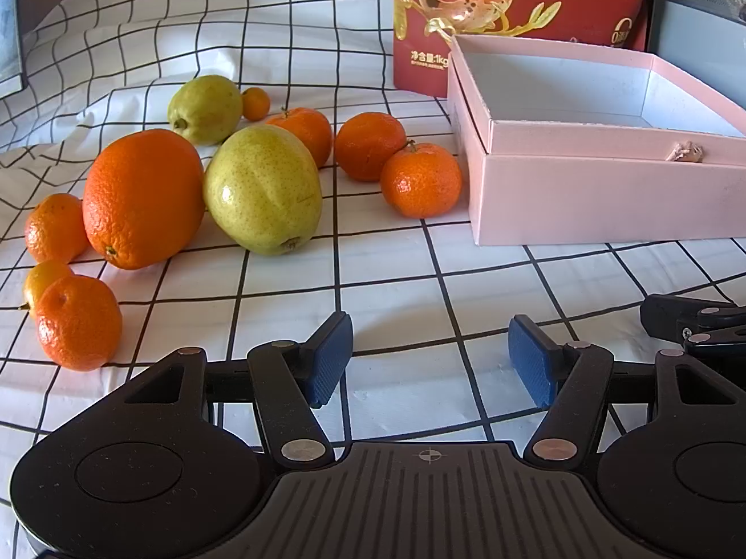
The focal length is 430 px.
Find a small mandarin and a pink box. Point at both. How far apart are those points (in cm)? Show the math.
Small mandarin: pixel (368, 139), depth ≈ 25.2 cm
Pink box: pixel (568, 134), depth ≈ 18.3 cm
Gap across the image ≈ 9.9 cm
Depth gap = 25.2 − 18.3 = 6.9 cm
Straight-line distance = √(gap across the image² + depth gap²) = √(9.9² + 6.9²) = 12.1 cm
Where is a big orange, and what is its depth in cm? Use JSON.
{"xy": [143, 205], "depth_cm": 16.4}
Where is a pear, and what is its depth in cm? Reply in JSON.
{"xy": [263, 195], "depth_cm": 17.7}
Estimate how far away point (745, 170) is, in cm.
18.9
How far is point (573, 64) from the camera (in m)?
0.345
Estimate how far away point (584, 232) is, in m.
0.214
